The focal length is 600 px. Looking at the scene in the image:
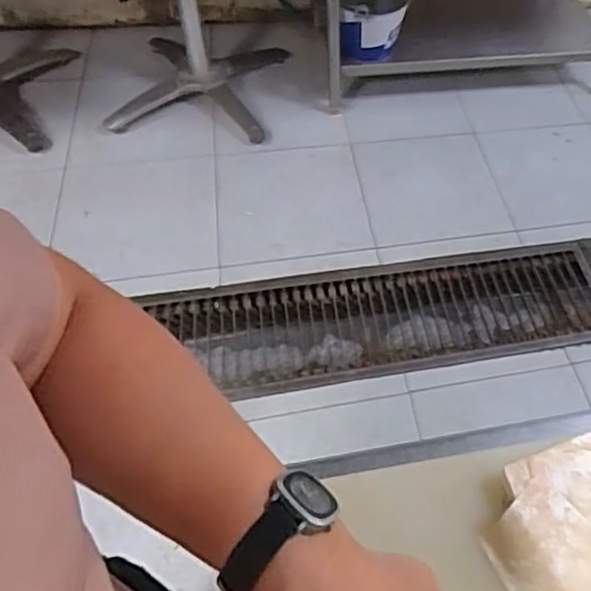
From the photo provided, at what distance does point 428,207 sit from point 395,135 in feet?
1.024

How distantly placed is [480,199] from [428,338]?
447mm

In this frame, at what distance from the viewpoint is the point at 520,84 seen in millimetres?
1990

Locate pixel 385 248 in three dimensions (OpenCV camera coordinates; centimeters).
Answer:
(25.7, -13.6, 168.0)

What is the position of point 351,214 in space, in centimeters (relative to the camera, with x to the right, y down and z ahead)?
(16.8, -24.2, 174.9)

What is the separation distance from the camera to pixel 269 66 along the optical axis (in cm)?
212.0

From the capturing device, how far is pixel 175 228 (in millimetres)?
1785

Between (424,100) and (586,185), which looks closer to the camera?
(586,185)

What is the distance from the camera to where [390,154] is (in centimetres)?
186.2

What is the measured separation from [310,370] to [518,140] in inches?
40.24

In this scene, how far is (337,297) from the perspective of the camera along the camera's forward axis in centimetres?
167.7

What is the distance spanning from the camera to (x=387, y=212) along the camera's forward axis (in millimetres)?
1749

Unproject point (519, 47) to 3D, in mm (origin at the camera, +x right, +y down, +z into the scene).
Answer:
(741, -822, 1812)

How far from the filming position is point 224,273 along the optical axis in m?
1.655

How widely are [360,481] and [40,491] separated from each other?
256 millimetres

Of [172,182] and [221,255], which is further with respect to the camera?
[172,182]

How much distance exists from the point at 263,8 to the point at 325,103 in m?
0.658

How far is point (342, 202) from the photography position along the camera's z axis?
177.4 cm

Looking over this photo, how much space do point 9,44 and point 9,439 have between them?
2.542 m

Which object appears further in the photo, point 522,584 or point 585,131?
point 585,131

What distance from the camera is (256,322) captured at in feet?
5.610

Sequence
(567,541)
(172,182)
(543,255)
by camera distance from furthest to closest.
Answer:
1. (172,182)
2. (543,255)
3. (567,541)

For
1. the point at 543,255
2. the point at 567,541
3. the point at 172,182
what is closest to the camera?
the point at 567,541
